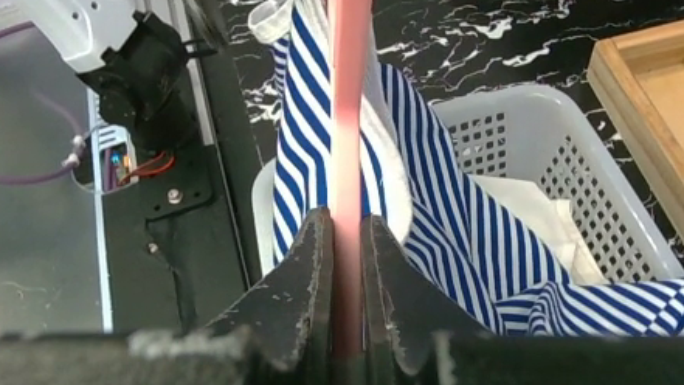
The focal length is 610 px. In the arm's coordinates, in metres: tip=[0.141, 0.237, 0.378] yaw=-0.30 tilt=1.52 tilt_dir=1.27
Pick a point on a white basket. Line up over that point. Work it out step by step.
White basket: pixel (529, 134)
Spot straight below the gripper: (350, 223)
Gap right in the image ≈ 0.114 m
Gap up in the image ≈ 0.236 m
Image right, in the arm's axes = (cos(yaw), sin(yaw)) = (cos(-0.30), sin(-0.30)) = (0.955, -0.296)
Image up, in the arm's axes = (-sin(yaw), cos(yaw)) = (0.296, 0.955)
Move = gap right · image right + gap up · image up = 0.114 · (0.955, -0.296) + 0.236 · (0.296, 0.955) = (0.179, 0.192) m
New position = tip + move = (0.141, 0.237) + (0.179, 0.192) = (0.320, 0.429) m
Length of the move = √(0.179² + 0.192²) = 0.262 m
Already lined up (within 0.02 m)? 0.262 ≥ 0.02, so no
